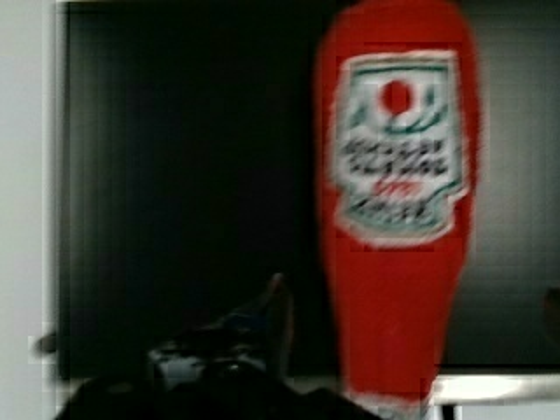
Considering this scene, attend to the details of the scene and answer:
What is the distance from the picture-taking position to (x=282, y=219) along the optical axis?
0.956 feet

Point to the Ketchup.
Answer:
(399, 289)

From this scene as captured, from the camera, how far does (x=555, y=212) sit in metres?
0.28

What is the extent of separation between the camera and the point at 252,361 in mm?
109

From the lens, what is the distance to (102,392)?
0.10 metres

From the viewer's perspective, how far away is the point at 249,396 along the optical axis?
0.10m

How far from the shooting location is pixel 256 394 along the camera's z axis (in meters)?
0.10
